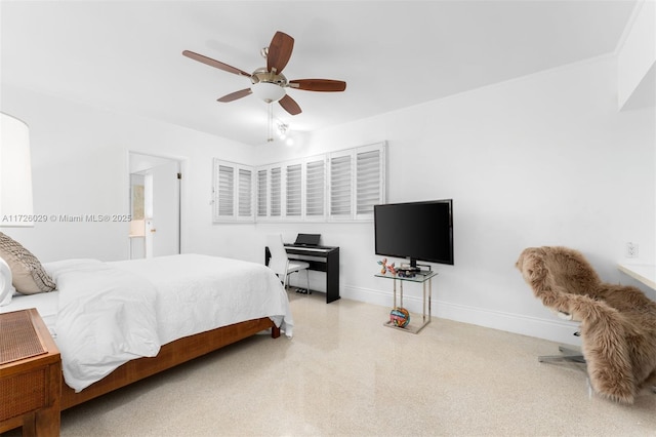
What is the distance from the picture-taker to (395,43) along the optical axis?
2.41m

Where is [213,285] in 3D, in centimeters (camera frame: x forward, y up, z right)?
(233, -53, -90)

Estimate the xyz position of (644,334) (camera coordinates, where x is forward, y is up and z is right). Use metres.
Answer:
(1.79, -0.70, 1.91)

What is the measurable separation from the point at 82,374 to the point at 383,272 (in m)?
2.54

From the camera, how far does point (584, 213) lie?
106 inches

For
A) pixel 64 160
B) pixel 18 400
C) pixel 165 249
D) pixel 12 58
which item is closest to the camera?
pixel 18 400

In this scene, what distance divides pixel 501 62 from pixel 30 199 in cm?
336

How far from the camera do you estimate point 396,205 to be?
3395mm

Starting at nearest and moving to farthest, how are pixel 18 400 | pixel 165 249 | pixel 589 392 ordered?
1. pixel 18 400
2. pixel 589 392
3. pixel 165 249

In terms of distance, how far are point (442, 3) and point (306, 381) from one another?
2.73 m

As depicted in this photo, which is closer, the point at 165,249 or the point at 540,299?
the point at 540,299

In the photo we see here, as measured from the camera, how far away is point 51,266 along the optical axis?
2486 millimetres

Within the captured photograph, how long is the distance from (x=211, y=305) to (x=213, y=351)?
579 mm

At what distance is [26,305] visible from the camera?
1.76 metres

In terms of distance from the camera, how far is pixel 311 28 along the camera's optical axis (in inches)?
86.6

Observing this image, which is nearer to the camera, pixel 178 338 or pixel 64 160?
pixel 178 338

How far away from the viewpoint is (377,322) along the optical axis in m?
3.29

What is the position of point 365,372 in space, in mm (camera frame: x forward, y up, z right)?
(2217, -1151, 279)

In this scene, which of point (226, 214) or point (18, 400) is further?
point (226, 214)

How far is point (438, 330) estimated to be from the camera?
306cm

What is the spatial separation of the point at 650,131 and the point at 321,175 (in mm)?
3490

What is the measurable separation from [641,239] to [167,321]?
376 cm

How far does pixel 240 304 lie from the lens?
249 cm
